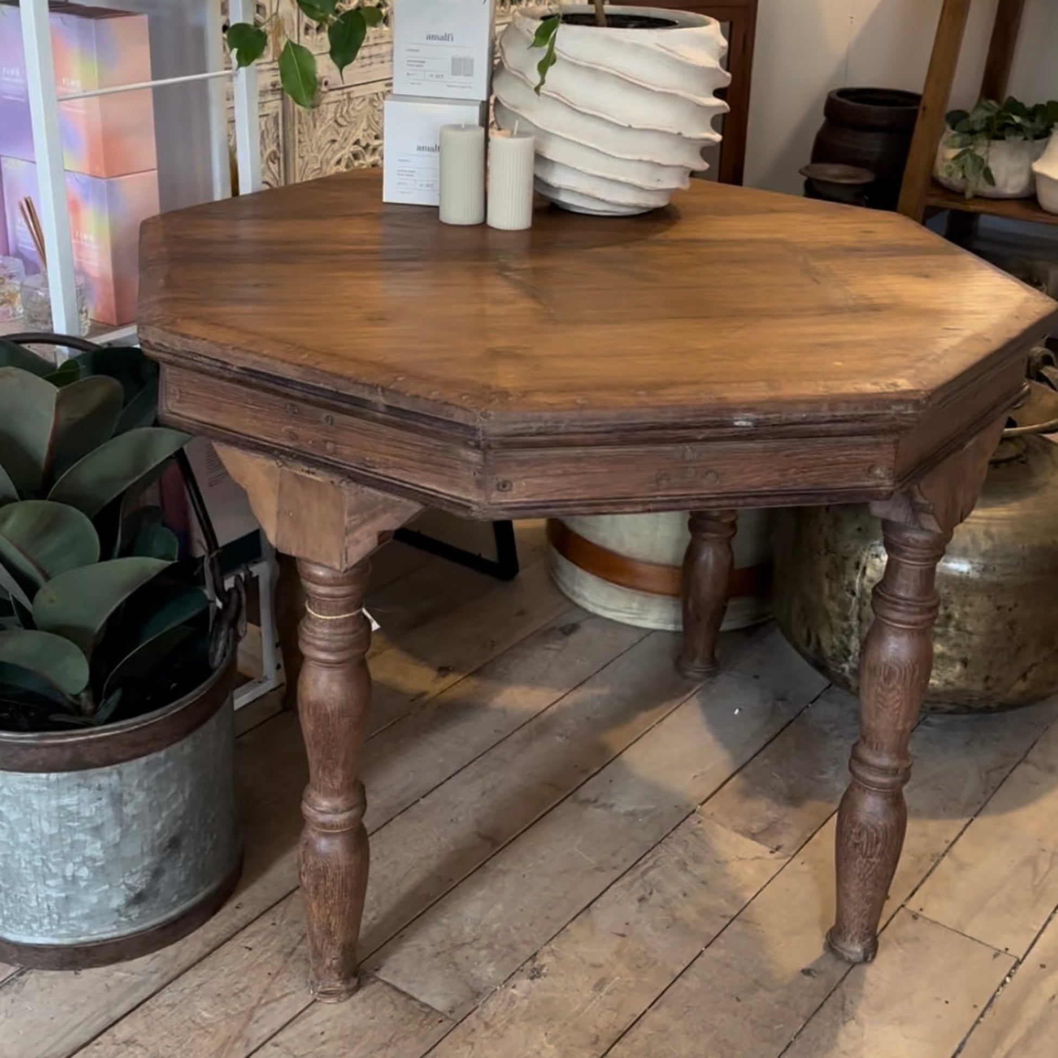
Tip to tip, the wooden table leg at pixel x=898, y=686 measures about 2.1 feet.
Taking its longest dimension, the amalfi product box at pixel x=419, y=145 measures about 0.5 feet.
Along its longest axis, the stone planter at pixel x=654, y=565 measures 1.1 feet.
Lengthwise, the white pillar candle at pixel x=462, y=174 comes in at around 0.4 feet.
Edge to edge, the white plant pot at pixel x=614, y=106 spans 0.9 feet.
